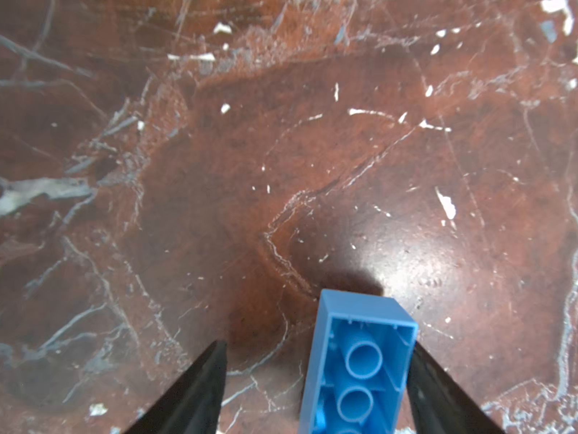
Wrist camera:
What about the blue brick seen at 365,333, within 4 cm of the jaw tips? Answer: yes
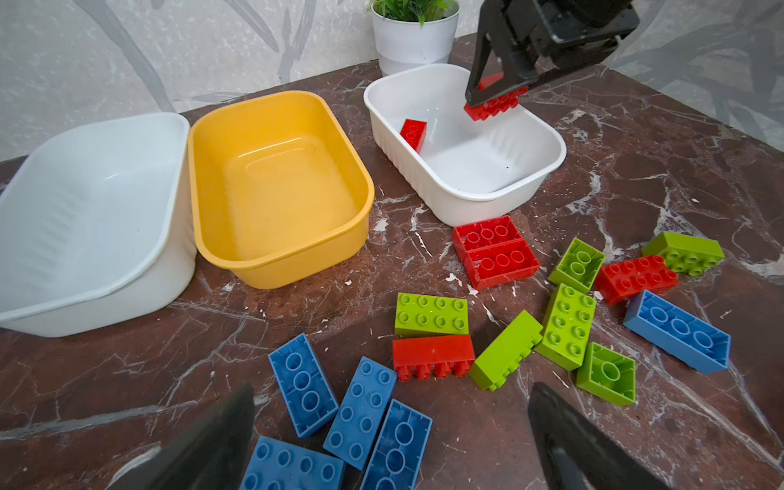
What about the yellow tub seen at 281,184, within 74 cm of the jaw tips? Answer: yes
